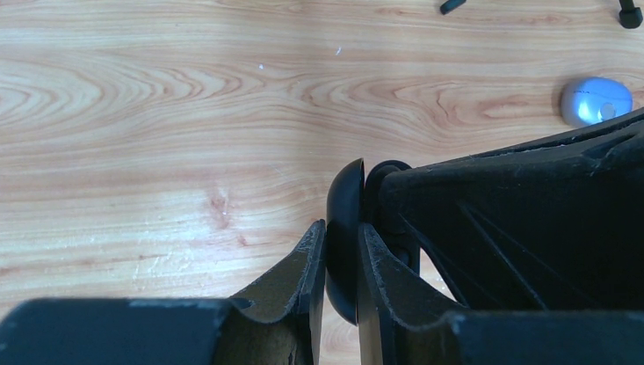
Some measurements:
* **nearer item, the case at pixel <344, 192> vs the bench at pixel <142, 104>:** case
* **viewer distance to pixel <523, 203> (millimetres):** 88
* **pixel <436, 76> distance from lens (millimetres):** 325
